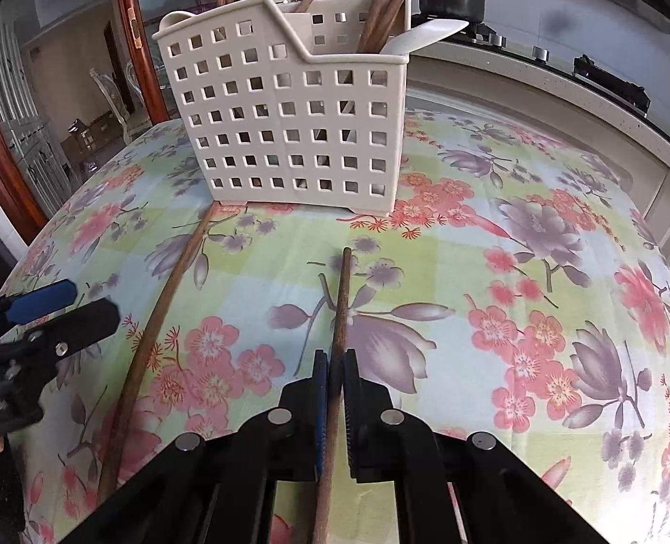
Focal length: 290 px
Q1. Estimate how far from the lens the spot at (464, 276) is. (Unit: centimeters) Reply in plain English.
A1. The camera sees the spot at (464, 276) at a depth of 16.1 centimeters.

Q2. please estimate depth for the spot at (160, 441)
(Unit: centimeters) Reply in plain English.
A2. The z-distance from the camera to the spot at (160, 441) is 10.7 centimeters.

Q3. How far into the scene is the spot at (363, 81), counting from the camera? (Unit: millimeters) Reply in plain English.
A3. The spot at (363, 81) sits 127 millimeters from the camera.

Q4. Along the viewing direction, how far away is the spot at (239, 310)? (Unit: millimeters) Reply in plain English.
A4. From the viewpoint of this photo, the spot at (239, 310) is 155 millimeters away.

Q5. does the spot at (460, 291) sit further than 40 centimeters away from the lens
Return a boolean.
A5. False

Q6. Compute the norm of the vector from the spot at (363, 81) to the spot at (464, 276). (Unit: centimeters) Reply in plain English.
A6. The distance of the spot at (363, 81) from the spot at (464, 276) is about 12.2 centimeters.

